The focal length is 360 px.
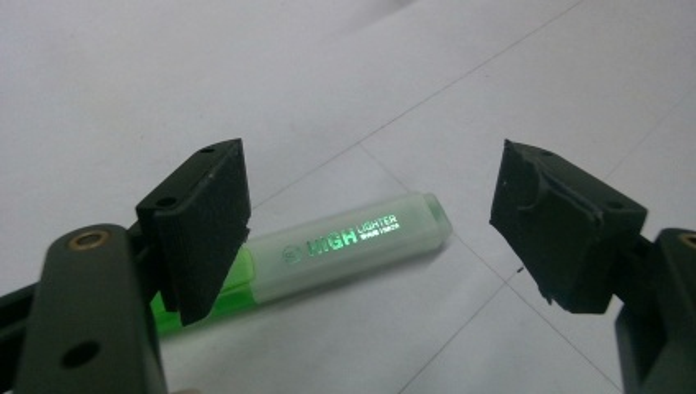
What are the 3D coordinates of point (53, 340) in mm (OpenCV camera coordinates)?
(-43, 21, 52)

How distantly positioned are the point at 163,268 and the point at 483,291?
4.58 inches

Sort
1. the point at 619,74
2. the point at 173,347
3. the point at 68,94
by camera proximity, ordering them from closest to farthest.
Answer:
the point at 173,347
the point at 68,94
the point at 619,74

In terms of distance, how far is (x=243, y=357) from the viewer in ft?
0.41

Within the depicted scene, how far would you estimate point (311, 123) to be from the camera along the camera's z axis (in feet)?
0.60

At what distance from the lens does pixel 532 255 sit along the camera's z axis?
0.292ft

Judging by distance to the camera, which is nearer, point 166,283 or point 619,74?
point 166,283

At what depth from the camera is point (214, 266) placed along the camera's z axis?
8.8cm

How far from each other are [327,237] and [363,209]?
0.02 meters

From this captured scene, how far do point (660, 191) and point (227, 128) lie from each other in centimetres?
21.4

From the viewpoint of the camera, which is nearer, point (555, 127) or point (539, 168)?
point (539, 168)

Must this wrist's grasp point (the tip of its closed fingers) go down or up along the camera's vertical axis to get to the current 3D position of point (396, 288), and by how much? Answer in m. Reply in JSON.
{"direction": "down", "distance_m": 0.041}

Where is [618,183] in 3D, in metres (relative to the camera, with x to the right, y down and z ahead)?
(0.131, -0.007, 0.172)

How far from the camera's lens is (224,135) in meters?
0.18

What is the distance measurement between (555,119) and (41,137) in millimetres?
263

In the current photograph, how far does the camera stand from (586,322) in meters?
0.14

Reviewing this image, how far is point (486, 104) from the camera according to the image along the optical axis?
7.73 inches

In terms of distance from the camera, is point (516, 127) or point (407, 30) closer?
point (516, 127)

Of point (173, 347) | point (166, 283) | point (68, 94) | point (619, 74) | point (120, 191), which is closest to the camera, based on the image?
point (166, 283)

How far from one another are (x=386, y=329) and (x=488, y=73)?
0.16 meters

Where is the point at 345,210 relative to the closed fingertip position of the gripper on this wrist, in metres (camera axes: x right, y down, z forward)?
(-0.006, 0.011, 0.051)

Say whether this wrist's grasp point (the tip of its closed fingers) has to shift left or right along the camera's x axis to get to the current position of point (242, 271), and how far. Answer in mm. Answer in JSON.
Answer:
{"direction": "left", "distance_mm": 43}

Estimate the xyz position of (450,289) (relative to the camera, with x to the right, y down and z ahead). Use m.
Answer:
(0.041, 0.037, 0.142)

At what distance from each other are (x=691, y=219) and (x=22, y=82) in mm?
342

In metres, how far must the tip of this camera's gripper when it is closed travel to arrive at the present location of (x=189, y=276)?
0.05

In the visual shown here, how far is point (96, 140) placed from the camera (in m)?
0.17

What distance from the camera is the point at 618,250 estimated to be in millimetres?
71
